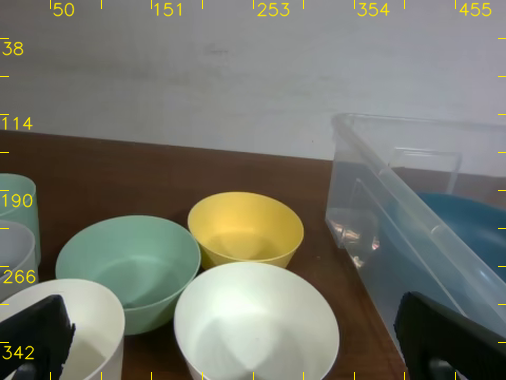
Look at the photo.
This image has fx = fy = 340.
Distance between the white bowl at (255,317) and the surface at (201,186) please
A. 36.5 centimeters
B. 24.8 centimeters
B
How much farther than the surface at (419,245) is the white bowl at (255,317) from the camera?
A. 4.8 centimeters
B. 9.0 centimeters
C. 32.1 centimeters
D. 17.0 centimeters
A
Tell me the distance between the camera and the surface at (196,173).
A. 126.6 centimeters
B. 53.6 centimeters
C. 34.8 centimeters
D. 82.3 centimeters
B
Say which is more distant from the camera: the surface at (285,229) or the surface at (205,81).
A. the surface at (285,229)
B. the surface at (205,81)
B
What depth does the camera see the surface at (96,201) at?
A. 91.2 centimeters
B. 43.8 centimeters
B
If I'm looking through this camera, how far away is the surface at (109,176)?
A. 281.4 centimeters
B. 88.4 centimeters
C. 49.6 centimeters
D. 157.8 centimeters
C
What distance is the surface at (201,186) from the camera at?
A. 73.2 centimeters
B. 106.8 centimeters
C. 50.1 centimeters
C
